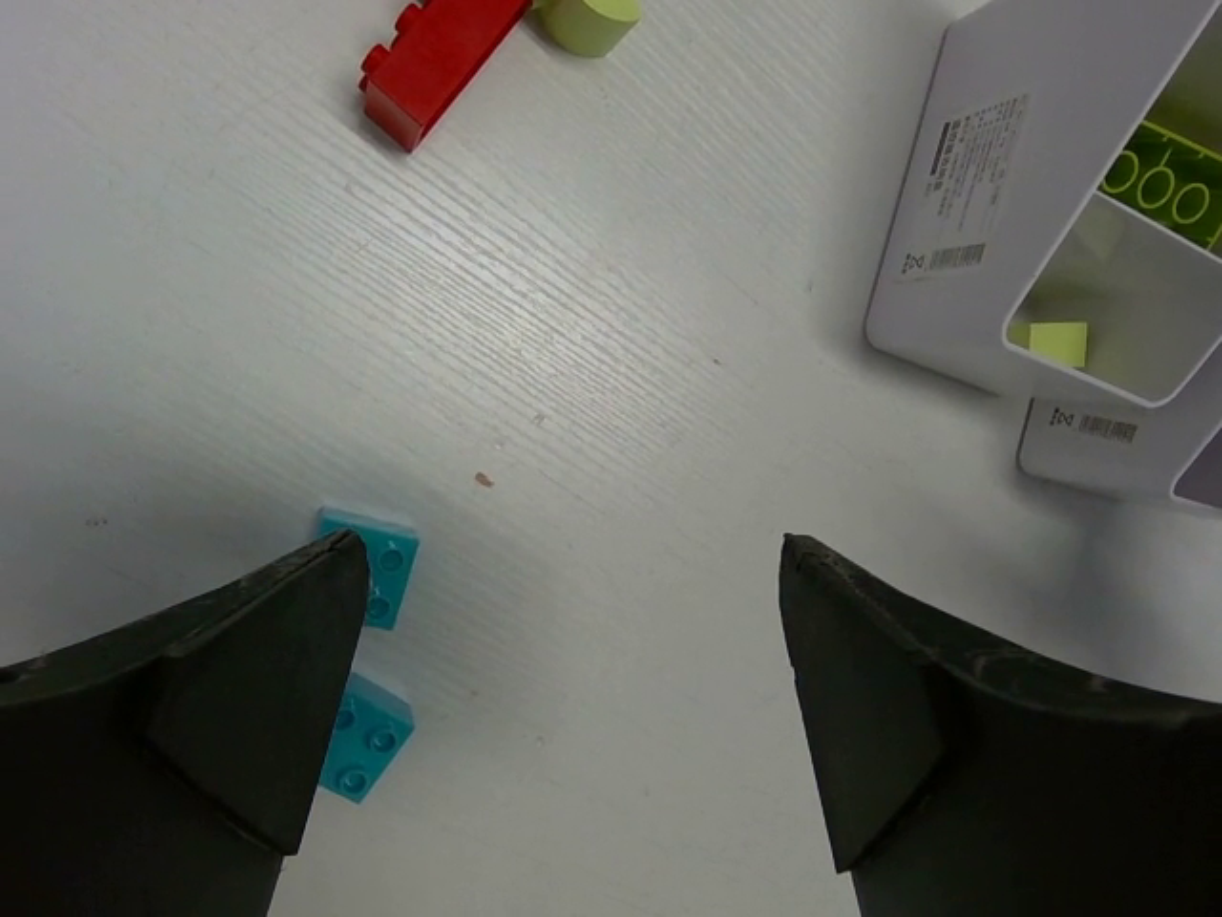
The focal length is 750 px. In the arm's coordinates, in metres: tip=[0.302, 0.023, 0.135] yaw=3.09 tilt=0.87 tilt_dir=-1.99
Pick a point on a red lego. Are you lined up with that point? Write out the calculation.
Red lego: at (443, 42)
Spot straight below the gripper: (447, 483)
Offset right in the picture ≈ -0.006 m
Offset up in the picture ≈ 0.133 m
Picture right, in the arm's axes = (cos(yaw), sin(yaw)) = (cos(3.09), sin(3.09)) = (-0.999, 0.052)
Picture up, in the arm's axes = (-sin(yaw), cos(yaw)) = (-0.052, -0.999)
Move = offset right * picture right + offset up * picture up = -0.006 * (-0.999, 0.052) + 0.133 * (-0.052, -0.999) = (-0.001, -0.133) m
Target = tip + move = (0.302, 0.023) + (-0.001, -0.133) = (0.301, -0.110) m
Distance to move = sqrt((-0.001)^2 + (-0.133)^2) = 0.133 m
Lined up (within 0.02 m)? 0.133 >= 0.02, so no
